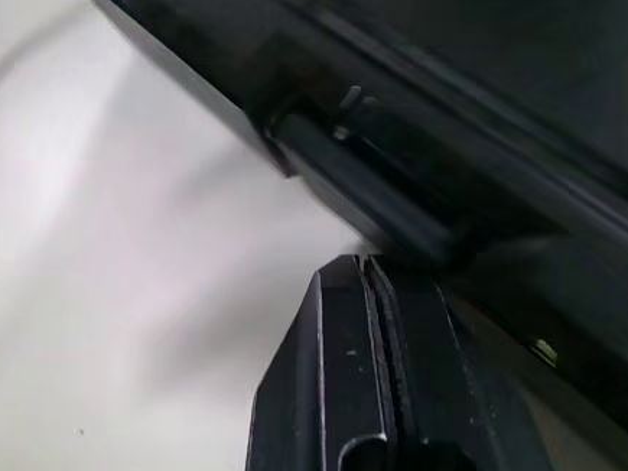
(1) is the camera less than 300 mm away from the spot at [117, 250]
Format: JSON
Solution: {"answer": true}
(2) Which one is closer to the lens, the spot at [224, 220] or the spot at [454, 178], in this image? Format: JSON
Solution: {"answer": "spot at [454, 178]"}
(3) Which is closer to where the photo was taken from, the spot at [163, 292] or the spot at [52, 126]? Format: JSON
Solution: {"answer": "spot at [163, 292]"}
